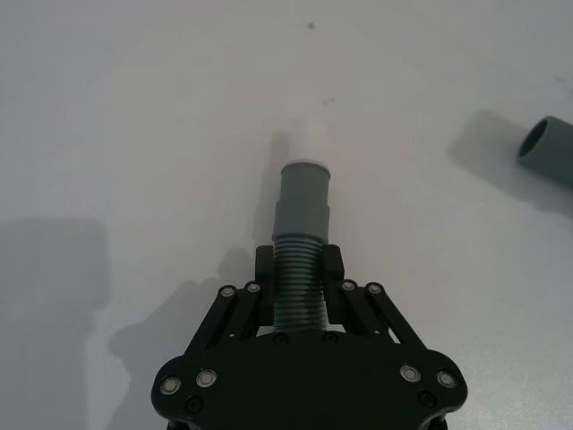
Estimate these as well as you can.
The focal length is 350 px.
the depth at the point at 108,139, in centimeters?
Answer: Its depth is about 20.5 cm.
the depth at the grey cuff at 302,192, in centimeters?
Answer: Its depth is about 17.8 cm.
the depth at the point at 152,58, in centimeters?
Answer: Its depth is about 23.0 cm.
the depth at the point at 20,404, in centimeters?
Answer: Its depth is about 15.6 cm.
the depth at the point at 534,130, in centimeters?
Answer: Its depth is about 22.9 cm.
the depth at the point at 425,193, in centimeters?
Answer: Its depth is about 22.1 cm.
